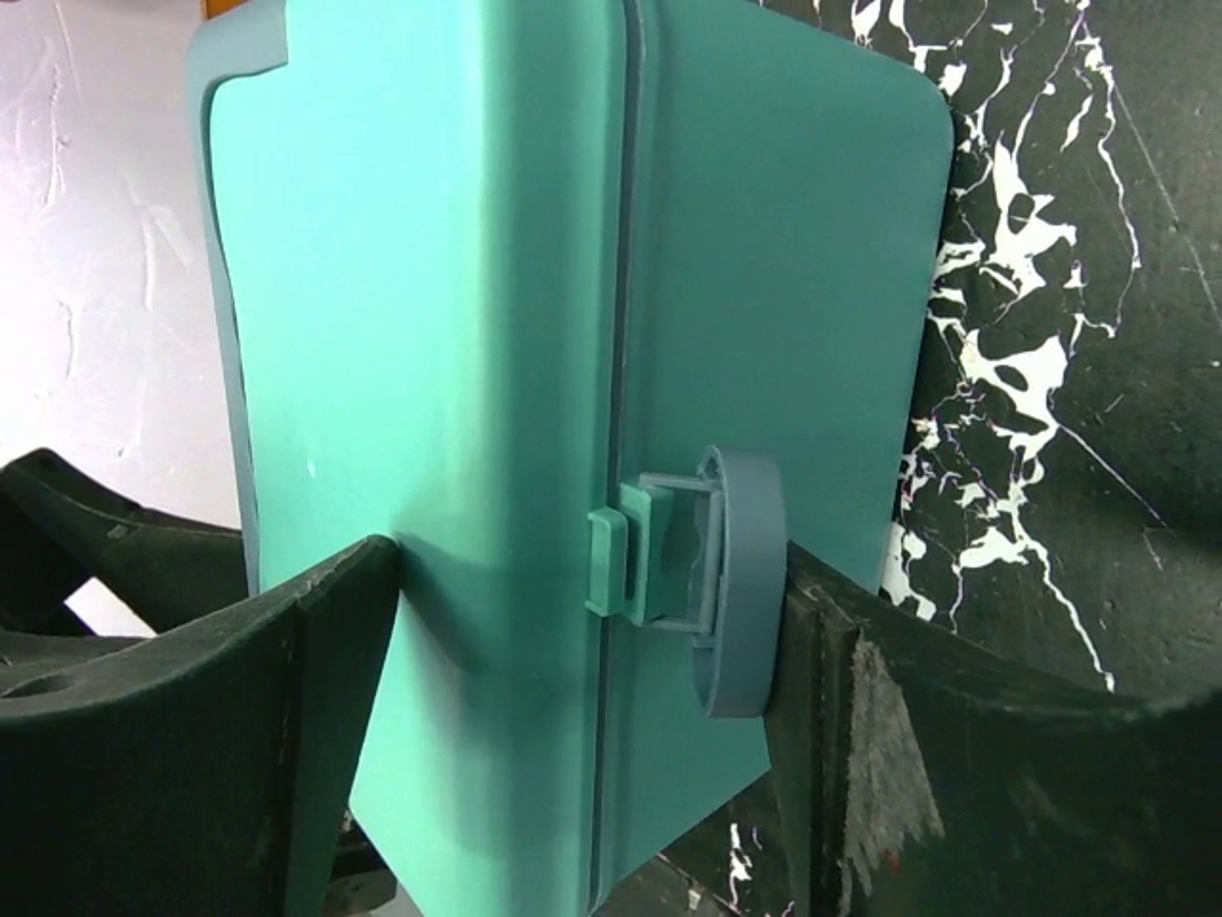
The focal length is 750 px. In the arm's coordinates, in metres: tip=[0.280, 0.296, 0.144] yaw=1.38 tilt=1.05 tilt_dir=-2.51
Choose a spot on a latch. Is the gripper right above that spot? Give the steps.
Latch: at (728, 600)
Where the gripper would land: (571, 550)
Error right in the picture ≈ 0.041 m
Error up in the picture ≈ 0.004 m
Picture right, in the arm's axes = (cos(yaw), sin(yaw)) = (cos(1.38), sin(1.38)) = (0.190, 0.982)
Picture up, in the arm's axes = (-sin(yaw), cos(yaw)) = (-0.982, 0.190)
Move = error right × picture right + error up × picture up = 0.041 × (0.190, 0.982) + 0.004 × (-0.982, 0.190) = (0.004, 0.041) m
Target = tip + move = (0.280, 0.296) + (0.004, 0.041) = (0.284, 0.337) m
Length of the move = √(0.004² + 0.041²) = 0.041 m
Lined up (within 0.02 m)? 0.041 ≥ 0.02, so no
